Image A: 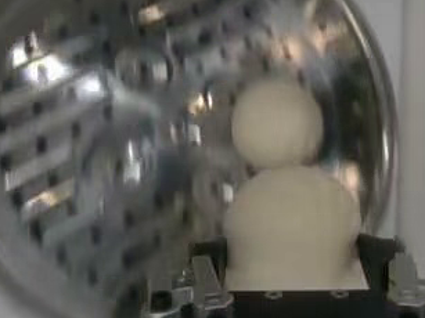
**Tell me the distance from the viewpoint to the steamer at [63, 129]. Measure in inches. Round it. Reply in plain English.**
Along the camera's viewing axis, the steamer at [63, 129] is 13 in out.

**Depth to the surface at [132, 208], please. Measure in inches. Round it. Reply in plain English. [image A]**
The surface at [132, 208] has a depth from the camera of 13 in.

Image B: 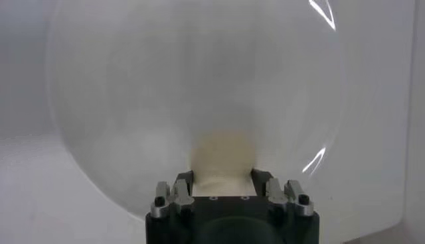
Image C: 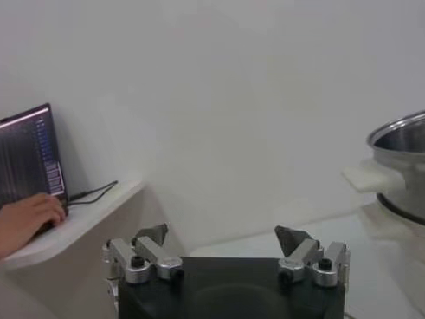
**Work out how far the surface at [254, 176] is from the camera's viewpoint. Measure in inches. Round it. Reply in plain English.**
The surface at [254, 176] appears at a camera distance of 25 in.

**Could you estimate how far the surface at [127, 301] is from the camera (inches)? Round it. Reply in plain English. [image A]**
The distance from the camera to the surface at [127, 301] is 13 in.

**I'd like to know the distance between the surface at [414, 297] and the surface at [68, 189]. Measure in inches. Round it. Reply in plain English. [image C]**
The 3D distance between the surface at [414, 297] and the surface at [68, 189] comes to 29 in.

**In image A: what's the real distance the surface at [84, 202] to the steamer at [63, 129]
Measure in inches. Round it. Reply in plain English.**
From the surface at [84, 202] to the steamer at [63, 129] it is 2 in.

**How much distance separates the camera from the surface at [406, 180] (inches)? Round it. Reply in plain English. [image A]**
Looking through the camera, the surface at [406, 180] is about 21 in away.

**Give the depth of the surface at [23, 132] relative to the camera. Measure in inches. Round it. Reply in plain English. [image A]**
The surface at [23, 132] sits 13 in from the camera.

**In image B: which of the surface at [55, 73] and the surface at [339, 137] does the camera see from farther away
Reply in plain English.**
When the surface at [55, 73] and the surface at [339, 137] are compared by camera distance, the farther is the surface at [339, 137].

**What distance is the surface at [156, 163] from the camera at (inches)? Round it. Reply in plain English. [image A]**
The distance from the camera to the surface at [156, 163] comes out to 13 in.

